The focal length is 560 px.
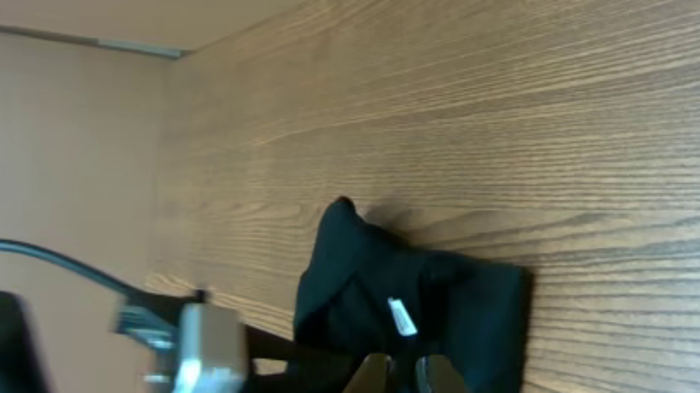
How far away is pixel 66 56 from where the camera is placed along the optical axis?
95.9 centimetres

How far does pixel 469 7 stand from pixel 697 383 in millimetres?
342

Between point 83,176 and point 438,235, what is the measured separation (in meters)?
0.734

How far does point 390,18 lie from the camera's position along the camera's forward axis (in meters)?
0.570

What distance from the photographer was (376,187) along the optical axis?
56.2 centimetres

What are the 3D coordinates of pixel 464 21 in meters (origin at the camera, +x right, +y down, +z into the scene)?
(0.103, -0.157, 0.490)

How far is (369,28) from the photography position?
1.951ft

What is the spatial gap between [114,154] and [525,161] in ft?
2.630

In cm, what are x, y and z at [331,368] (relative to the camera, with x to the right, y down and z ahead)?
(-1.0, 10.8, 35.9)

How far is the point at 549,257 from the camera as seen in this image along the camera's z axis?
1.324 ft

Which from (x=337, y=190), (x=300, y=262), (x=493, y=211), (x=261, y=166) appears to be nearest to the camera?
(x=493, y=211)

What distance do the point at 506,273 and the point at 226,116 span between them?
555 mm

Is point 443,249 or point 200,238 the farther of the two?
point 200,238

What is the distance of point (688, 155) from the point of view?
0.331m

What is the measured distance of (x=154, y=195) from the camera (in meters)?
1.029

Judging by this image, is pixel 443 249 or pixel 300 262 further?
pixel 300 262

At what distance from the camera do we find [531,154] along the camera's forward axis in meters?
0.424

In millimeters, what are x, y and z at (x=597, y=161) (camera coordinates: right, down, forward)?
(175, -25, 380)

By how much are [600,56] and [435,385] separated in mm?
372

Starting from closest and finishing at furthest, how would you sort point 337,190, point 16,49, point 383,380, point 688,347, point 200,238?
point 383,380, point 688,347, point 337,190, point 200,238, point 16,49

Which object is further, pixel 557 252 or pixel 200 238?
pixel 200 238

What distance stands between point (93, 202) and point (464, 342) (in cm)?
79.9

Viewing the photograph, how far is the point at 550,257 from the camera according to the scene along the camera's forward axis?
40.2 centimetres
